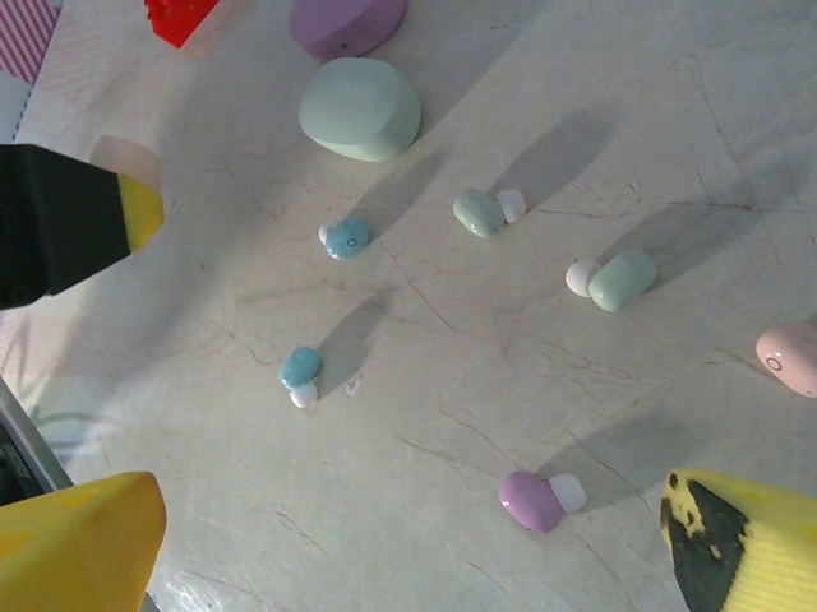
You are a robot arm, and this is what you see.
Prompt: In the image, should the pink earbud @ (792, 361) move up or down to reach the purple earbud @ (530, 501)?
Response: down

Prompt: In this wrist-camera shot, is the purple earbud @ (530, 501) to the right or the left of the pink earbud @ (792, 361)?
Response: left

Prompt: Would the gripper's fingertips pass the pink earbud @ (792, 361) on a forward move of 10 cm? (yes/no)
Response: yes

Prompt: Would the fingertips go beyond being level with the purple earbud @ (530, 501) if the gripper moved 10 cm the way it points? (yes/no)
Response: yes

